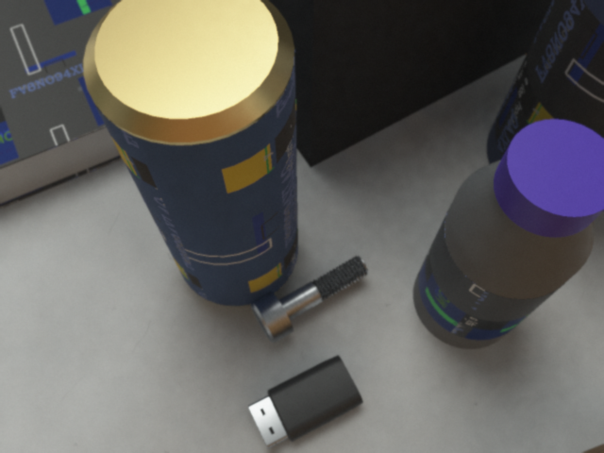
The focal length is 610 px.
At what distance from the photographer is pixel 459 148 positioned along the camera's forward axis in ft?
0.97

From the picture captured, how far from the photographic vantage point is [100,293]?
10.40 inches

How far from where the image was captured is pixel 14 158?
26.1 cm

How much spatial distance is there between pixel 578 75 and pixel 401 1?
0.218ft

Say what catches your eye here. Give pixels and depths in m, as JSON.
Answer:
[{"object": "plug", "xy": [306, 402], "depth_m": 0.234}, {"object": "bolt", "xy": [304, 298], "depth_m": 0.248}]

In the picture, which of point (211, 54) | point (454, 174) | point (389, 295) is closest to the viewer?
point (211, 54)

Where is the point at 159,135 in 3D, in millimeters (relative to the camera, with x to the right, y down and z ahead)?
(-33, -21, 143)

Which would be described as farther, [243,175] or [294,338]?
[294,338]

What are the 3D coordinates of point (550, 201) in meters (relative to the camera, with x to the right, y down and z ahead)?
(0.064, -0.006, 0.158)

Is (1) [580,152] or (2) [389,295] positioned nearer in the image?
(1) [580,152]

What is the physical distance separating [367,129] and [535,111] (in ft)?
0.26

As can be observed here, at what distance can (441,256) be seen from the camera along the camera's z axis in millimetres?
210

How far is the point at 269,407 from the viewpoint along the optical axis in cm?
23.6

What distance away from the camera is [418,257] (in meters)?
0.27

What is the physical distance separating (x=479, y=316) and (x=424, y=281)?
3.0 centimetres

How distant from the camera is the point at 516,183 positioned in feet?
0.53

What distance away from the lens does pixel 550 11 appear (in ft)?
0.72
